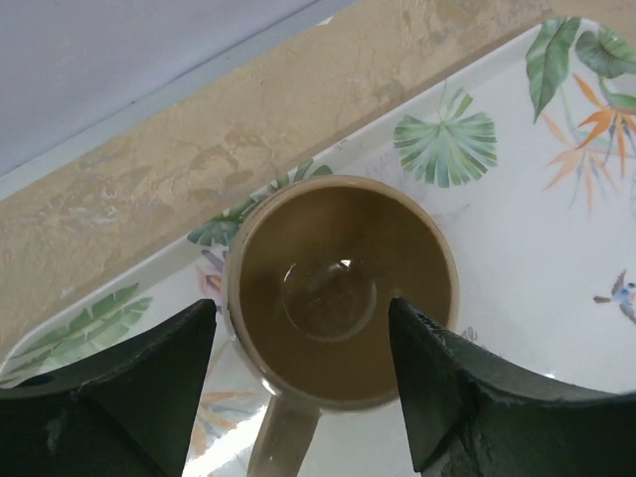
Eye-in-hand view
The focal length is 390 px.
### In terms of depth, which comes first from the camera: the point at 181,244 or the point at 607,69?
the point at 181,244

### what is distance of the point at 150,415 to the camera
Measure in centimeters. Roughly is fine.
9cm

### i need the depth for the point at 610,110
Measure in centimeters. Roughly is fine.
27cm

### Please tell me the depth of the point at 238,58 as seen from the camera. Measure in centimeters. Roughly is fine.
26cm

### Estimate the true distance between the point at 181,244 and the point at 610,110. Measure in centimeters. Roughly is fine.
30cm

